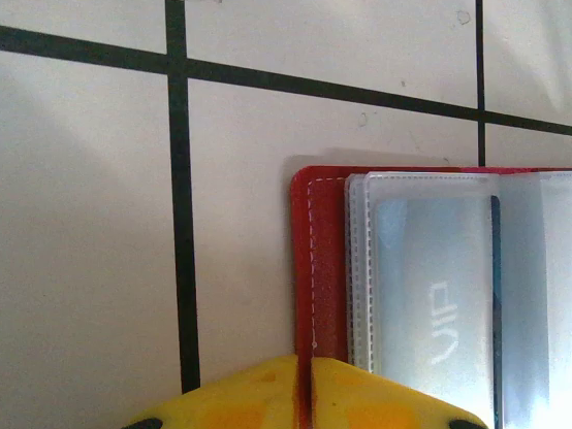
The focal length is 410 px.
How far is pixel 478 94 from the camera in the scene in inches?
5.19

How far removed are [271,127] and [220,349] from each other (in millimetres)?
49

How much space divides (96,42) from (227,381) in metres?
0.066

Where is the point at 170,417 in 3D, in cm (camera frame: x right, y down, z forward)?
(-1.8, 3.3, 6.5)

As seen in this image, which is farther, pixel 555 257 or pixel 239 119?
pixel 555 257

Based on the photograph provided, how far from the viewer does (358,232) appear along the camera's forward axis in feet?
0.297

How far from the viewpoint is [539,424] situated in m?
0.129

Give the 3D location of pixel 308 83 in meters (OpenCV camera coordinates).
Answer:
(0.005, -0.031, 0.097)

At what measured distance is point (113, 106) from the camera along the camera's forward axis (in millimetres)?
75

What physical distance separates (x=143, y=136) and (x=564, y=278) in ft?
0.464

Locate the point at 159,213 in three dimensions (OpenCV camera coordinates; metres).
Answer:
(-0.024, 0.000, 0.079)

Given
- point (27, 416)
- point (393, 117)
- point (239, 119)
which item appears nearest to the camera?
point (27, 416)

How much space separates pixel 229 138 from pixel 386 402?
0.059 m

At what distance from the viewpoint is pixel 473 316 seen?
109 mm

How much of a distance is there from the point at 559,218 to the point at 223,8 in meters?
0.125

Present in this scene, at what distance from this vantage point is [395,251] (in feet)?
0.308

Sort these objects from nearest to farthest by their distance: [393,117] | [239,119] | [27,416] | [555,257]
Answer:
[27,416]
[239,119]
[393,117]
[555,257]

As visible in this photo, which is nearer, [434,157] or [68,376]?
[68,376]

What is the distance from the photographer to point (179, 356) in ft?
0.264

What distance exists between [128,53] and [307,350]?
0.070m

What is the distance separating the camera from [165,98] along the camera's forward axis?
8.0 centimetres

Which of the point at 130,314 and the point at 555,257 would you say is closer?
the point at 130,314

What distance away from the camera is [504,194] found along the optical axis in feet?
0.395
